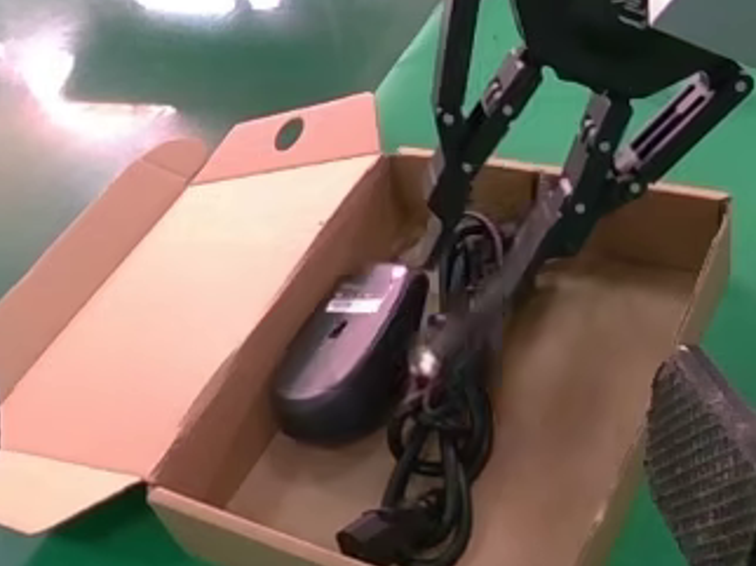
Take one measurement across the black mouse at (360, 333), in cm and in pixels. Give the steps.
Physical span ≈ 10.3 cm
Edge pixels: (306, 442), (396, 264)
Span in pixels = sqrt((396 - 306)^2 + (442 - 264)^2) = 199 px
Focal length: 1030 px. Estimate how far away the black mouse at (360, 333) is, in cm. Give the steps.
Distance from the camera = focal length * physical span / span in pixels = 1030 * 10.3 / 199 = 53.3 cm
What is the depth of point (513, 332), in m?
0.506
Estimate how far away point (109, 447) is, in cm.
52.7
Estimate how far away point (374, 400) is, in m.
0.488
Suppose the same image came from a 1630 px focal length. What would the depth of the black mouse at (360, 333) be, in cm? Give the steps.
Distance from the camera = focal length * physical span / span in pixels = 1630 * 10.3 / 199 = 84.4 cm
